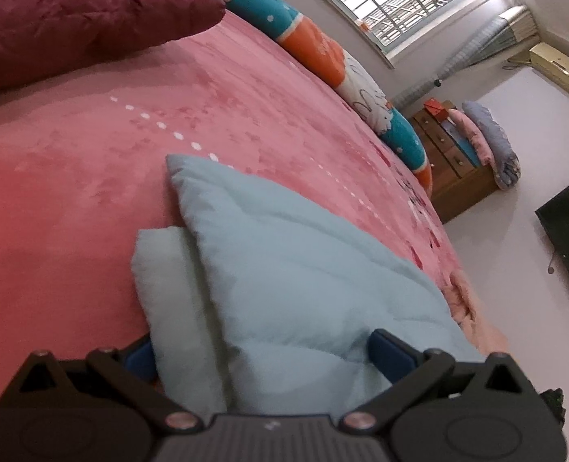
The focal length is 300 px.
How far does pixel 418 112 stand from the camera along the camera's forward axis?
6.911 ft

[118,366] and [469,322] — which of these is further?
[469,322]

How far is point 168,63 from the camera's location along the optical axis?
275mm

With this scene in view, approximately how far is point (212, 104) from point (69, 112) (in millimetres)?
155

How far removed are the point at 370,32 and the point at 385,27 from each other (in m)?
0.171

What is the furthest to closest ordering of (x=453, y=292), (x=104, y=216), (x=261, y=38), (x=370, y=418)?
(x=261, y=38), (x=453, y=292), (x=104, y=216), (x=370, y=418)

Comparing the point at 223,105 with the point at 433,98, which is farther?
the point at 433,98

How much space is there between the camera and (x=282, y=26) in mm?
764

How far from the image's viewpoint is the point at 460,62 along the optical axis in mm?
1883

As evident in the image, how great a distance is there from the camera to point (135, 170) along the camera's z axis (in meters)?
0.173

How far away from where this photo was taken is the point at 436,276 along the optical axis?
55.3cm

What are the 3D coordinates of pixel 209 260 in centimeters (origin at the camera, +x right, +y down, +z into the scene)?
(-3.1, 1.2, 12.3)

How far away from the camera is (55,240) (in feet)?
0.364

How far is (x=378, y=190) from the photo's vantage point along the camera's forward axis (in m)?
0.530

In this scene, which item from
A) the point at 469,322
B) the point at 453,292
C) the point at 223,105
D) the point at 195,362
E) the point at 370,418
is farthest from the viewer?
the point at 453,292

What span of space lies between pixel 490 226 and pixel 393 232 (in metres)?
1.567

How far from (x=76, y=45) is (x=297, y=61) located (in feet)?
2.692

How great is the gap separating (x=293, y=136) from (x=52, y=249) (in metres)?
0.326

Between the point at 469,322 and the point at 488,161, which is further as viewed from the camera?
the point at 488,161

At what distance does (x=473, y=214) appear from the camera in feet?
5.636

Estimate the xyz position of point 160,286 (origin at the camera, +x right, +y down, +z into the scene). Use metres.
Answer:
(-0.053, 0.023, 0.120)

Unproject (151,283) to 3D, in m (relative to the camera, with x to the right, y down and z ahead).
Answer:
(-0.057, 0.022, 0.121)

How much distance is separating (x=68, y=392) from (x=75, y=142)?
0.497 ft
